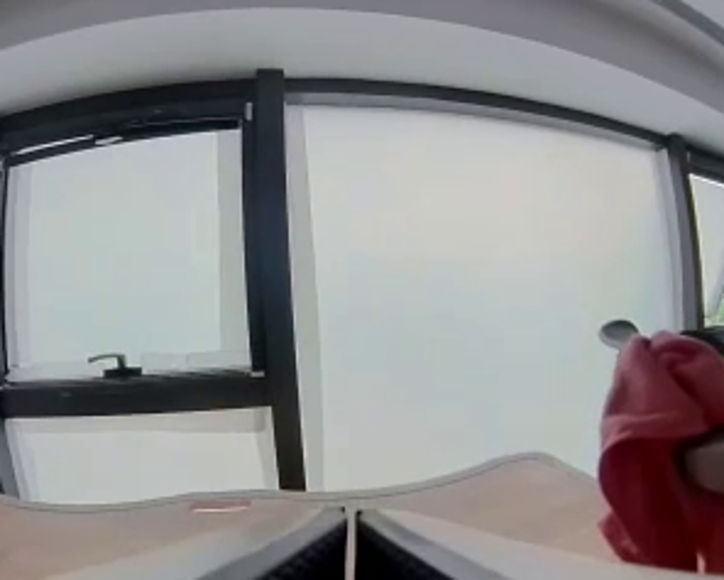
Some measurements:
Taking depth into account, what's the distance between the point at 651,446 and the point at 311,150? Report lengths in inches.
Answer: 44.1
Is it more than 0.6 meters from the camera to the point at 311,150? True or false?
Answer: true
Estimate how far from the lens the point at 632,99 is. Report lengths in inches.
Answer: 43.6
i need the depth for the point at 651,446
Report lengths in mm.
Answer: 131
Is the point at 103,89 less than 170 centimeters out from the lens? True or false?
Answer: true
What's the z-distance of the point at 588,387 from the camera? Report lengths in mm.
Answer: 1206
